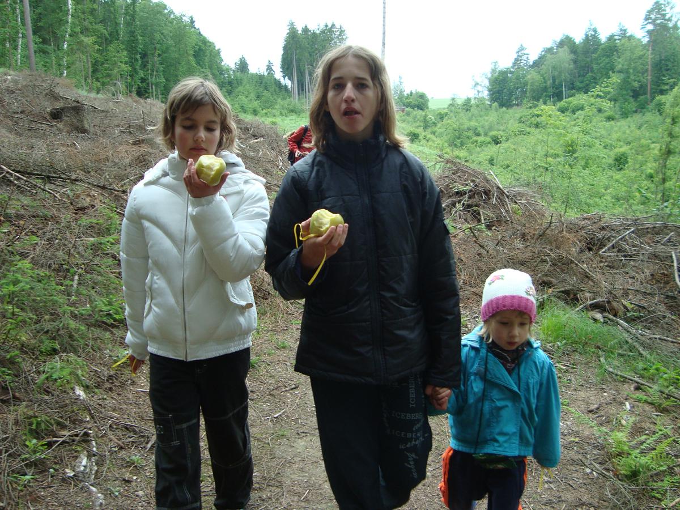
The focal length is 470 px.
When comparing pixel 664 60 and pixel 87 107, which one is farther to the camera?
pixel 664 60

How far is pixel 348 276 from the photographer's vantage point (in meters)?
1.78

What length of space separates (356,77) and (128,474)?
2.56 meters

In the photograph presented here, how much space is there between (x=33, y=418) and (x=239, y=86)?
53.5m

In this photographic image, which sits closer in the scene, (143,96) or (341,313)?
(341,313)

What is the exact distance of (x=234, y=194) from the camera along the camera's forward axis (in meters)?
2.14

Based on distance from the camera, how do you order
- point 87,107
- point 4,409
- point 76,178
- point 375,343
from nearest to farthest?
point 375,343 → point 4,409 → point 76,178 → point 87,107

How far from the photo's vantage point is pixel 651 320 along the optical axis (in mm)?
4910

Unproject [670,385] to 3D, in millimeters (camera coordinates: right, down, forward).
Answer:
(2705, 1070, 3848)

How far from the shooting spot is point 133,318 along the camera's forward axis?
2154mm

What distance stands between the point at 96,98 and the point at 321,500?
16.6 metres

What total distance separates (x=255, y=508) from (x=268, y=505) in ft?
0.23

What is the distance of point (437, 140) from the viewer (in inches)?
1142

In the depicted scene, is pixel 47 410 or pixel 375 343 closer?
pixel 375 343

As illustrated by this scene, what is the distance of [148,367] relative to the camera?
4.02 meters

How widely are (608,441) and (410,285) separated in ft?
7.50

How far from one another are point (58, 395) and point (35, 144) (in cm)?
635

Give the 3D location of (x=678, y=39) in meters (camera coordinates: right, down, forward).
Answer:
(27.25, -17.38, 37.84)

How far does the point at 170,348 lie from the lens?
2025 mm

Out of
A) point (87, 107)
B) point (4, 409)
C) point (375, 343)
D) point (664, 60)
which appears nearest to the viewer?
point (375, 343)

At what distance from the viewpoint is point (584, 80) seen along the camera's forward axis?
1962 inches

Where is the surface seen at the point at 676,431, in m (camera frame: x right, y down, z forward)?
(2.33, 1.22, 3.25)

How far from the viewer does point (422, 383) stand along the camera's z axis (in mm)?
1920
